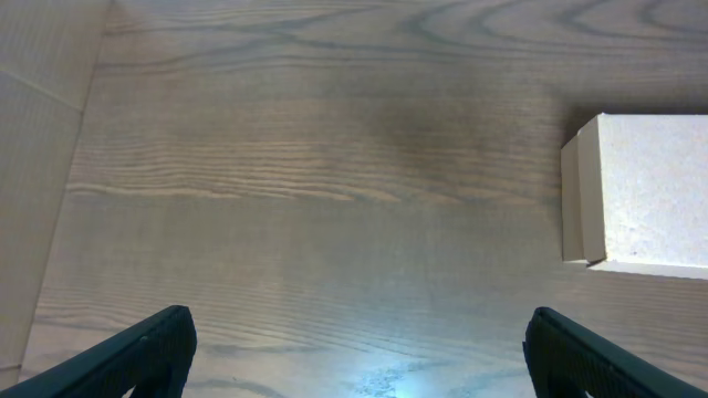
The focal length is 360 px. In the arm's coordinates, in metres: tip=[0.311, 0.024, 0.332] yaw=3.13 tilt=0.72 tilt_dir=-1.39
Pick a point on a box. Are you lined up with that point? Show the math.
Box: pixel (635, 155)
Going straight down, the gripper lands at: (402, 298)
Gap right in the image ≈ 0.214 m
Gap up in the image ≈ 0.126 m
Image right, in the arm's axes = (cos(yaw), sin(yaw)) = (cos(3.13), sin(3.13)) = (-1.000, 0.012)
Image up, in the arm's axes = (-sin(yaw), cos(yaw)) = (-0.012, -1.000)
Move = gap right * image right + gap up * image up = 0.214 * (-1.000, 0.012) + 0.126 * (-0.012, -1.000) = (-0.216, -0.123) m
Goal = tip + move = (0.311, 0.024) + (-0.216, -0.123) = (0.095, -0.099) m
Length of the move = sqrt((-0.216)^2 + (-0.123)^2) = 0.249 m
Lined up (within 0.02 m)? 0.249 >= 0.02, so no
